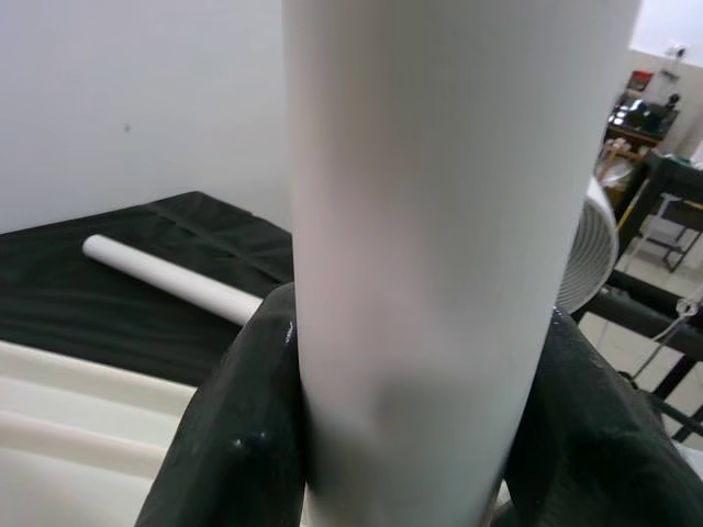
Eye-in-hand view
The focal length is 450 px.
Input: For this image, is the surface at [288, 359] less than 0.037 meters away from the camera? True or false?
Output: False.
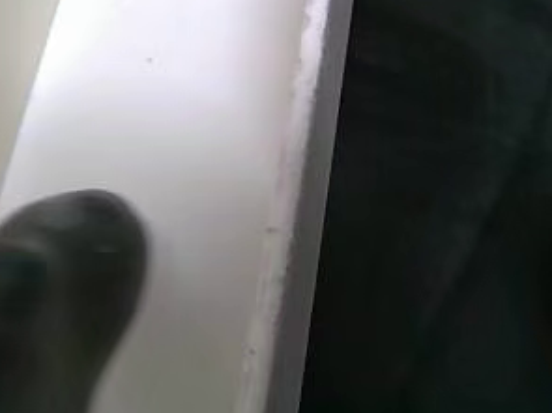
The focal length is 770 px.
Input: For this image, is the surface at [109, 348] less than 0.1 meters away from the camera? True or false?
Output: True.
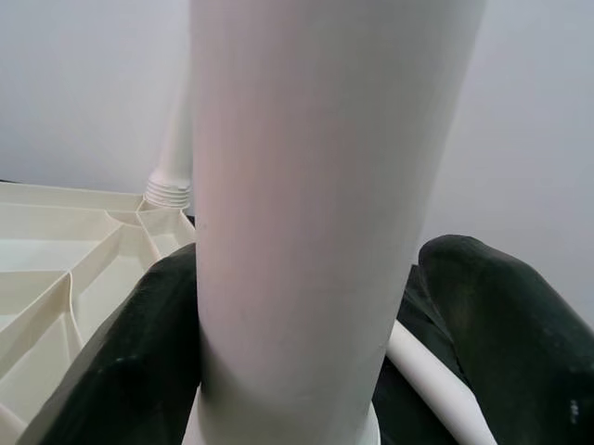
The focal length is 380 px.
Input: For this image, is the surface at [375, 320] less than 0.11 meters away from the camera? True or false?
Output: True.
